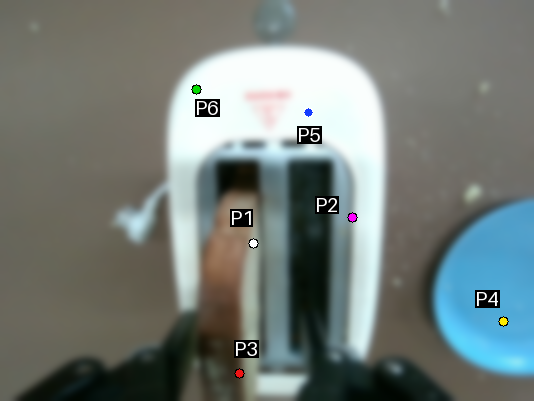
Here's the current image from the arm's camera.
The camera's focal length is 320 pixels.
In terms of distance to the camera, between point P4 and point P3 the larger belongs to point P4.
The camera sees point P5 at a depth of 17 cm.
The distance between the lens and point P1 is 16 cm.
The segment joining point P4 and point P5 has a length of 36 cm.
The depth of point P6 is 17 cm.
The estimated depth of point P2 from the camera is 18 cm.
